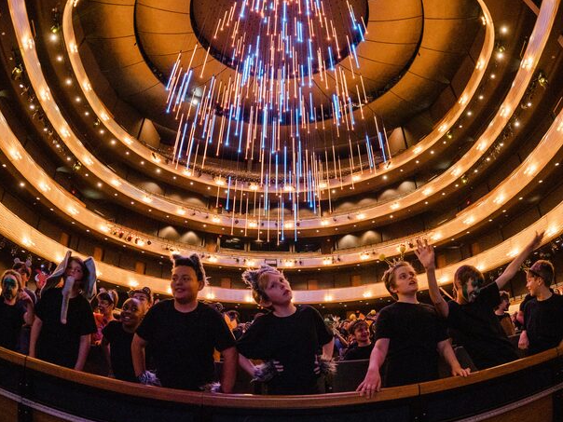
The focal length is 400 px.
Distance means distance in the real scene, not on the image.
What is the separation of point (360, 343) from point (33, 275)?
1579 cm

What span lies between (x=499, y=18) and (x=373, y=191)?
516 inches

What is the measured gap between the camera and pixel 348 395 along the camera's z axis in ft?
7.98

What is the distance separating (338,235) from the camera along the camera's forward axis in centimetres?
2575

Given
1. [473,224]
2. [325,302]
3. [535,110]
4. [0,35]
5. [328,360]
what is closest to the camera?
[328,360]

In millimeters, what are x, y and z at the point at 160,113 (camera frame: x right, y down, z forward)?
(-7530, -6117, 24573)

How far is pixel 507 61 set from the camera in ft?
52.8

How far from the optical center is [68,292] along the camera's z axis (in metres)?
3.33

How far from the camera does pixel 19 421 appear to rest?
2648 mm

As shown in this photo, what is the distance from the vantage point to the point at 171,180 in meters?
24.6

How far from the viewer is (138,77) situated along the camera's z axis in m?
21.4

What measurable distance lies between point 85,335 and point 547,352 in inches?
140

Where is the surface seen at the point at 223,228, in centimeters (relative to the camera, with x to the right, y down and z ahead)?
(-360, 107, 2463)

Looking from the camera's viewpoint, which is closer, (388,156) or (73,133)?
(73,133)

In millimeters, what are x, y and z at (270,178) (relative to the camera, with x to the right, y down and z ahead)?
(-752, -2287, 27584)

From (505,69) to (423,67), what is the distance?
4.97m

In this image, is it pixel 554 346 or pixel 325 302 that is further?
pixel 325 302

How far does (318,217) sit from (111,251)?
1231 centimetres

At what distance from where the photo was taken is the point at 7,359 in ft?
8.85

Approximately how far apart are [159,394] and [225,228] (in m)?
22.5

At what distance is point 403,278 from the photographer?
2977 mm

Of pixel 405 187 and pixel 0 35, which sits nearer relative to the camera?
pixel 0 35

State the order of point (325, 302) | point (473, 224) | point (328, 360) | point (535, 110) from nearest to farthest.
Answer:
point (328, 360) < point (535, 110) < point (473, 224) < point (325, 302)
